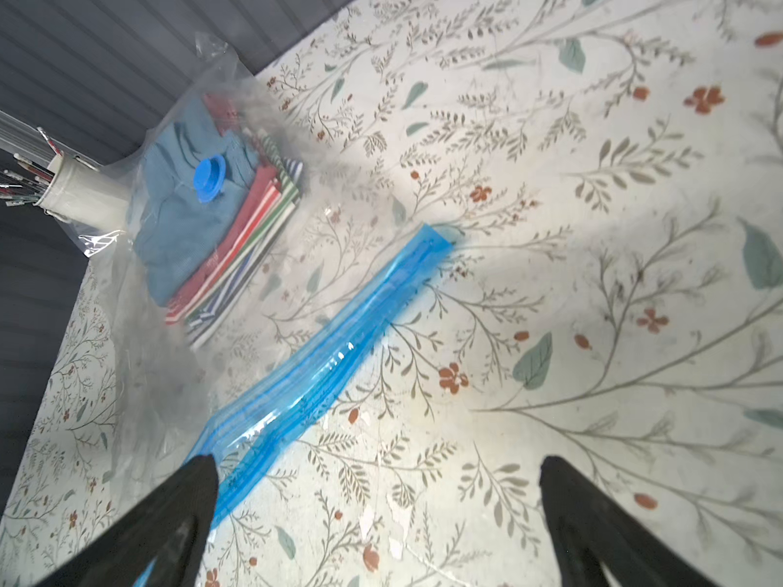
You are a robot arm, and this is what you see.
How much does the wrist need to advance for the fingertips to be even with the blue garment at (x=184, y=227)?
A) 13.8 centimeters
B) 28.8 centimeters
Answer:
B
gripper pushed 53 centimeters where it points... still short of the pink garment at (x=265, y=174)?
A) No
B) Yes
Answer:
A
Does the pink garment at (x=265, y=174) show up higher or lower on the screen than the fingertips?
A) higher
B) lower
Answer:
A
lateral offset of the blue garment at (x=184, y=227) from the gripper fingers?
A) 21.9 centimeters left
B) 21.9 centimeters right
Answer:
A
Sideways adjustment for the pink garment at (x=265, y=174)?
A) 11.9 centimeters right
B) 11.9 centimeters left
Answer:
B
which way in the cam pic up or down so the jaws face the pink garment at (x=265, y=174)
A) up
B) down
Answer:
A
